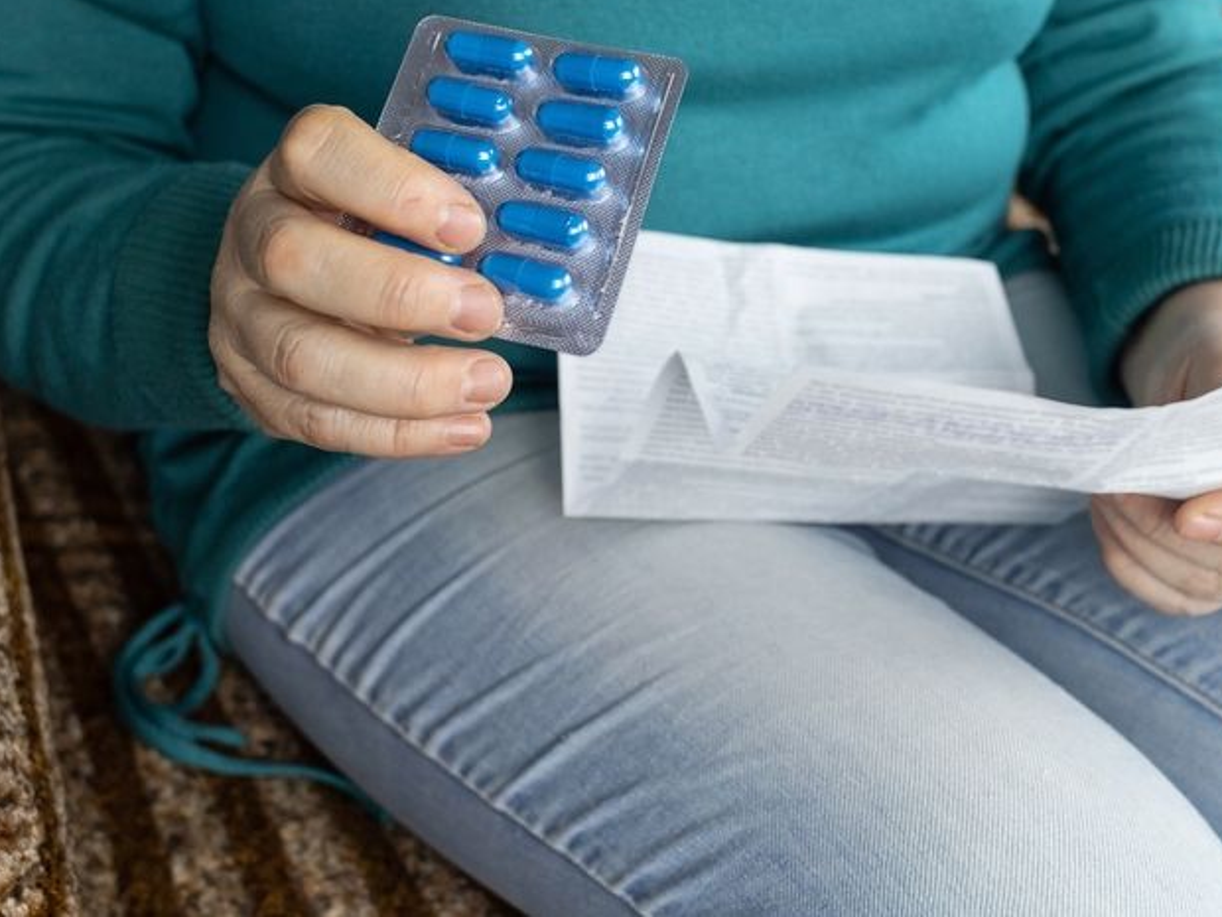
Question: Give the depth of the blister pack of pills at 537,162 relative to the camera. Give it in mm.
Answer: 656

